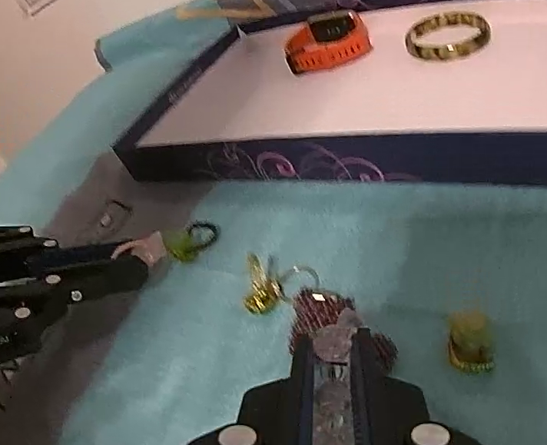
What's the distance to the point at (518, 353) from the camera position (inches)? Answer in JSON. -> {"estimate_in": 6}
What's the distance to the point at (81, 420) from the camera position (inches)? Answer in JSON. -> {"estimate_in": 8}
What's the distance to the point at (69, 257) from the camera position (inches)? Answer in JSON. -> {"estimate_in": 9}
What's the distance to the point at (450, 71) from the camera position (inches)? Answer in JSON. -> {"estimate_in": 11}
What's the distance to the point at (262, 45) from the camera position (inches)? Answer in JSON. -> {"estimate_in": 16}
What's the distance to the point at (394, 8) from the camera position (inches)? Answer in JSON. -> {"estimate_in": 13}
